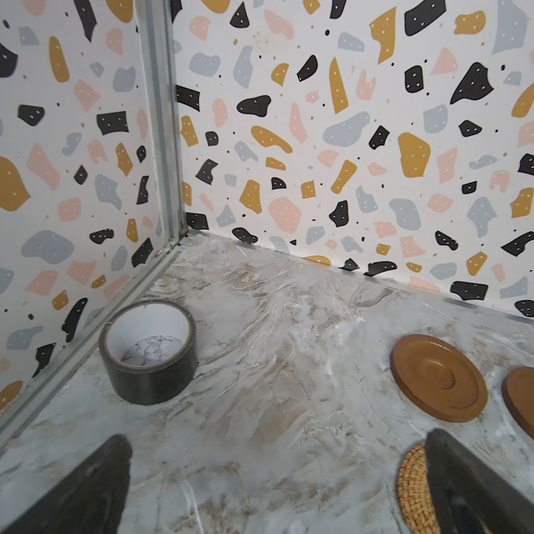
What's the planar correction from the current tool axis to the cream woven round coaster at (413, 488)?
right: 12.5 cm / down: 18.7 cm
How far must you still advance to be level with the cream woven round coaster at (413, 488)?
9.9 cm
